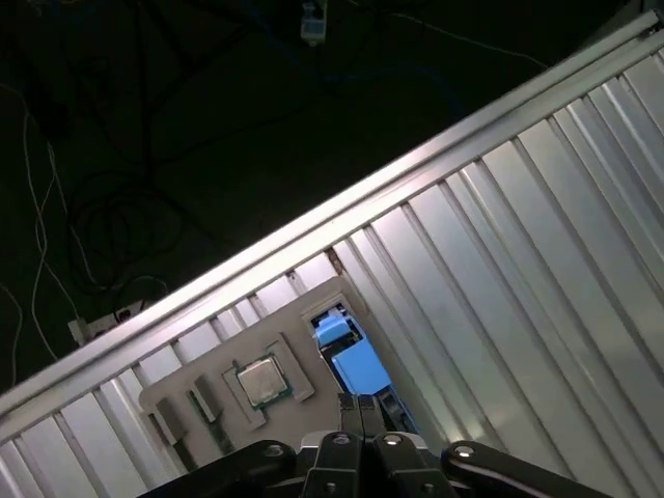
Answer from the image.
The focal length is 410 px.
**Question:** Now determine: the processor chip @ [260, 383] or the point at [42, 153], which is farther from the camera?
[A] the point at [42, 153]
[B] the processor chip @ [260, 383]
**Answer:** A

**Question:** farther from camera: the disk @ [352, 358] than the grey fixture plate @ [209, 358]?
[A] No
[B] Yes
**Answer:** A

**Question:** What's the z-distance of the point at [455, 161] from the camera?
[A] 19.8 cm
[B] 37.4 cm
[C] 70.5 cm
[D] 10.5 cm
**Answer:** B

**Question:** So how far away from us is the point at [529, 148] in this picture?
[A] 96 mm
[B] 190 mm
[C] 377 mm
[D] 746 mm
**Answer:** C

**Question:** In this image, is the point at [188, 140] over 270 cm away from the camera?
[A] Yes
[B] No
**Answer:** B

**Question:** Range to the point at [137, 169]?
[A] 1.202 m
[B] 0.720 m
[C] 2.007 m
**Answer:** A

